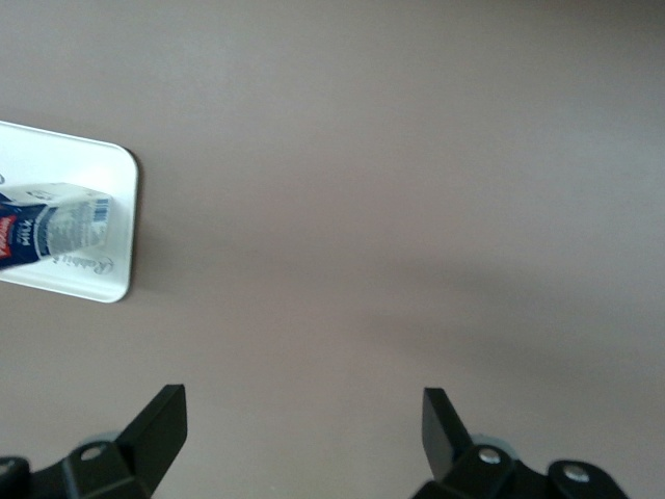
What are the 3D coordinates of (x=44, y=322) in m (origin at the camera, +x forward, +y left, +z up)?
(0.591, 0.432, -0.106)

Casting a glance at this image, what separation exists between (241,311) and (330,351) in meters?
0.14

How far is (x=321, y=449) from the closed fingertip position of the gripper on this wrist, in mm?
504

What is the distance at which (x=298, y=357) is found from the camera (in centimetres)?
57.3

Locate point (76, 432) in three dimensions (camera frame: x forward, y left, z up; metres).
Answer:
(0.632, 0.411, -0.289)

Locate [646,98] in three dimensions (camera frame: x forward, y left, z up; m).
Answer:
(0.465, -0.364, 0.179)

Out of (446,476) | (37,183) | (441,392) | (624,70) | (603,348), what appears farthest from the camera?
(603,348)

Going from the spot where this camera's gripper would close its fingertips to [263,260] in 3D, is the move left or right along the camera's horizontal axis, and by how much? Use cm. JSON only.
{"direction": "left", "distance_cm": 8.6}

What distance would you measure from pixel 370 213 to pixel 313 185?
0.268ft

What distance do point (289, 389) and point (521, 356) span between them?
32.9 centimetres

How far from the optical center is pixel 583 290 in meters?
0.52

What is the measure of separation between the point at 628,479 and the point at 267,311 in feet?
1.89

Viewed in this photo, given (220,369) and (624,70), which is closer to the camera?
(624,70)

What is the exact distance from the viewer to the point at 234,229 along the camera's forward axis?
53.7 centimetres

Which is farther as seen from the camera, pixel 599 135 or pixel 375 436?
pixel 375 436

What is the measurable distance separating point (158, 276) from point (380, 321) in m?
0.32

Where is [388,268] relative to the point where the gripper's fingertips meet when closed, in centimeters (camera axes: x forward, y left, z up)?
(37.1, -8.1, 3.6)

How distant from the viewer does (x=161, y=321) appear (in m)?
0.58

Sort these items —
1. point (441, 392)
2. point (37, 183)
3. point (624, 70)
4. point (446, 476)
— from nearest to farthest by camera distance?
point (446, 476) → point (441, 392) → point (624, 70) → point (37, 183)

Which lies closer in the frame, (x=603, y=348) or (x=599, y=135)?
(x=599, y=135)

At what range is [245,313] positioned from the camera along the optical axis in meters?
0.56

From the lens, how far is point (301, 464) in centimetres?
61.5

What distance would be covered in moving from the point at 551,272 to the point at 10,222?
0.62 metres

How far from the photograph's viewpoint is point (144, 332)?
58.2 cm

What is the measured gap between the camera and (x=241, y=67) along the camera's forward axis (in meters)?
0.49

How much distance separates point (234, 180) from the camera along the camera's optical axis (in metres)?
0.52

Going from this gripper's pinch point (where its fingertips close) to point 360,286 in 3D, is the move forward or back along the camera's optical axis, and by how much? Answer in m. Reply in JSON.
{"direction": "forward", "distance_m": 0.379}
